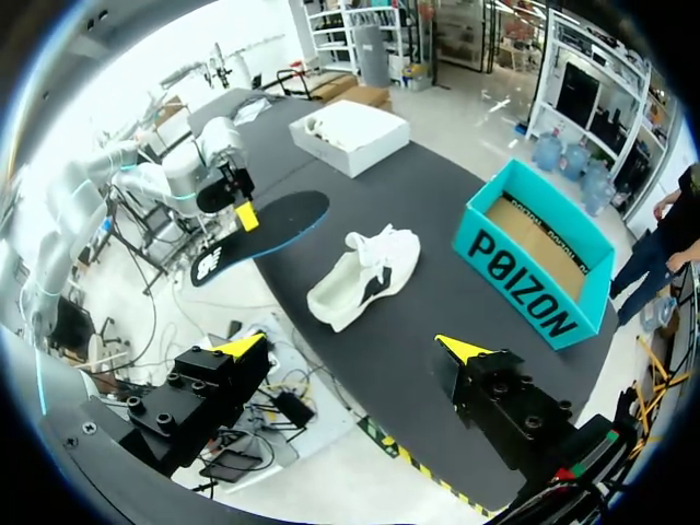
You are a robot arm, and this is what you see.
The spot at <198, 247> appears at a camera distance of 1.719 m.
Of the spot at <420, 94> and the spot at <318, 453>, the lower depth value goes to the spot at <318, 453>.
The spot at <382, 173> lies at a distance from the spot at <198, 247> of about 1.768 m.
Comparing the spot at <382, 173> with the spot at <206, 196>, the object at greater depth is the spot at <382, 173>.
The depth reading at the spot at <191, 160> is 0.378 m.
